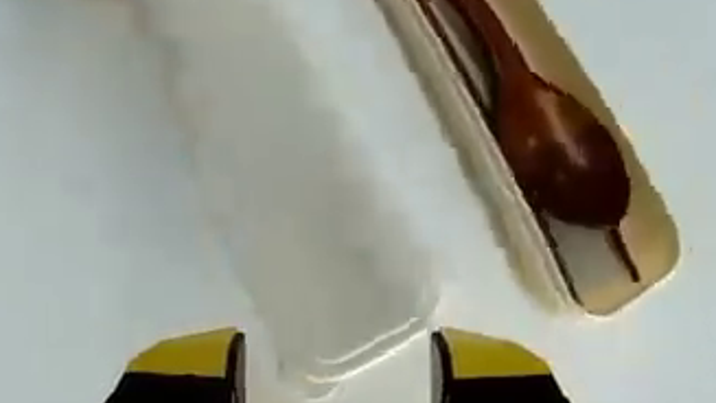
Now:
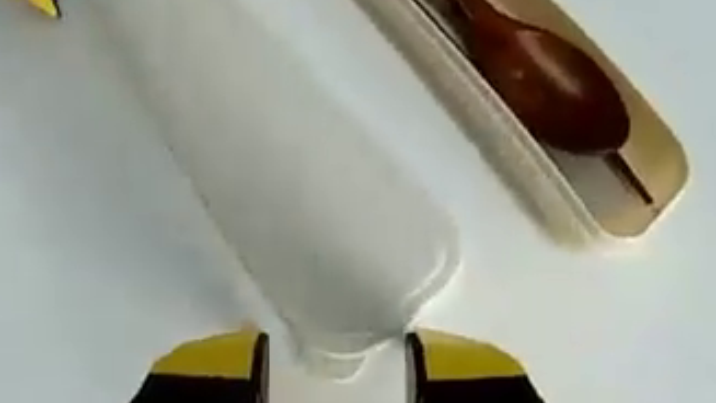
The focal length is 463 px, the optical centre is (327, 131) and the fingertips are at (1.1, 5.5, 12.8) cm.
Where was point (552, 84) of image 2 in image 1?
[561, 150]
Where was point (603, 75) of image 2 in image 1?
[614, 148]
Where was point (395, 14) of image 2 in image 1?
[425, 54]
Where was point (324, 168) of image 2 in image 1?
[328, 193]
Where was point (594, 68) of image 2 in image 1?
[607, 141]
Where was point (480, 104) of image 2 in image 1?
[486, 158]
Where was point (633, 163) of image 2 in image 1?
[628, 238]
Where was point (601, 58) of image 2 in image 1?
[616, 131]
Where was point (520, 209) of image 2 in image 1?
[506, 264]
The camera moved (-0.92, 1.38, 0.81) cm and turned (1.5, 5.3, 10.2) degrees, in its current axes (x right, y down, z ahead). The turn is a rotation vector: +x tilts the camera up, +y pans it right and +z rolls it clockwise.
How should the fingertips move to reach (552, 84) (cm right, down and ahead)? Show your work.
In image 1: (561, 150)
Lens distortion: noticeable, but triangulation still works here
With the camera's turn undone = (561, 150) rotated by (-1.5, -5.3, -10.2) degrees = (510, 125)
Shift in x = 510 - 552 = -42 px
Pixels from centre = 510 - 327 = 183 px
Depth = (focal length · move right - pixels from centre · move ahead) / shift = (463 · (-0.92) - 183 · 0.81) / (-42) = (-425.96 - 148.23) / (-42) = -574.19 / (-42) = 13.7 cm
Right of the camera ≈ 7.3 cm
Down from the camera ≈ -1.5 cm
Offset = (right, down, depth) - fingertips = (7.3, -1.5, 13.7) - (1.1, 5.5, 12.8) = (6.2, -7.0, 0.9) cm
Between the fingers? no
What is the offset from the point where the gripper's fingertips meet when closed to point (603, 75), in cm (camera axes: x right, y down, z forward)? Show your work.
In image 1: (614, 148)
Lens distortion: noticeable, but triangulation still works here
With the camera's turn undone = (614, 148) rotated by (-1.5, -5.3, -10.2) degrees = (558, 114)
Shift in x = 558 - 603 = -45 px
Pixels from centre = 558 - 327 = 231 px
Depth = (focal length · move right - pixels from centre · move ahead) / shift = (463 · (-0.92) - 231 · 0.81) / (-45) = (-425.96 - 187.11) / (-45) = -613.07 / (-45) = 13.6 cm
Right of the camera ≈ 9.3 cm
Down from the camera ≈ -1.9 cm
Offset = (right, down, depth) - fingertips = (9.3, -1.9, 13.6) - (1.1, 5.5, 12.8) = (8.2, -7.4, 0.8) cm
Between the fingers? no
